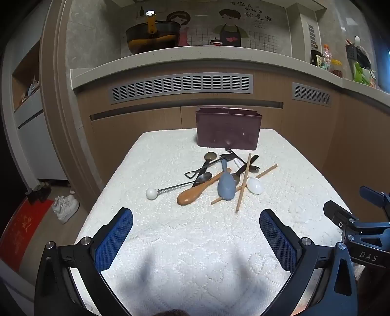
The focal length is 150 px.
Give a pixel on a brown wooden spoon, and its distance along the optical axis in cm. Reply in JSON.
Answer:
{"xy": [192, 195], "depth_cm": 26.2}

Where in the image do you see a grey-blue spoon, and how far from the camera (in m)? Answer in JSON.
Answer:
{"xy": [226, 185], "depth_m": 0.269}

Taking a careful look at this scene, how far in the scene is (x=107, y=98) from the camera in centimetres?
52.2

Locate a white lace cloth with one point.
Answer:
(195,243)

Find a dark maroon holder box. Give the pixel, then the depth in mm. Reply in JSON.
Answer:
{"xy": [228, 128], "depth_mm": 400}

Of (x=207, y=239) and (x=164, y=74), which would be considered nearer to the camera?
(x=207, y=239)

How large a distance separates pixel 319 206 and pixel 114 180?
17.89 inches

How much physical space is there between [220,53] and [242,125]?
29.4 centimetres

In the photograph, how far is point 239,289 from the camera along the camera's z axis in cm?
12.6

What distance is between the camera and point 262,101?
0.540 m

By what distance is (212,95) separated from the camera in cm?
53.2

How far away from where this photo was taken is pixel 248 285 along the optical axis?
0.128m

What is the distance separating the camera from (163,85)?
508mm

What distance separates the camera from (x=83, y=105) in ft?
1.719

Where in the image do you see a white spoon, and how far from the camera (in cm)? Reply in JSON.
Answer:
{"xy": [254, 185], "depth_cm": 28.0}

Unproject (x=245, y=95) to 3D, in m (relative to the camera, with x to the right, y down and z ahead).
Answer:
(0.197, -0.271, 0.526)

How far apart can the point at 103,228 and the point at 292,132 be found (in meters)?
0.763

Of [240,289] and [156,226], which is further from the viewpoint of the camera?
[156,226]

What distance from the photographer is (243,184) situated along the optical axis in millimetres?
287

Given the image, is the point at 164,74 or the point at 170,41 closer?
the point at 164,74

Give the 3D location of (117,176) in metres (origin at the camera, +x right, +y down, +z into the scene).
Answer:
(-0.192, 0.030, 0.333)

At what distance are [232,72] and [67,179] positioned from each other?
3.099ft

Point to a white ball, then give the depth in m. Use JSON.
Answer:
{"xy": [152, 193], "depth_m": 0.265}
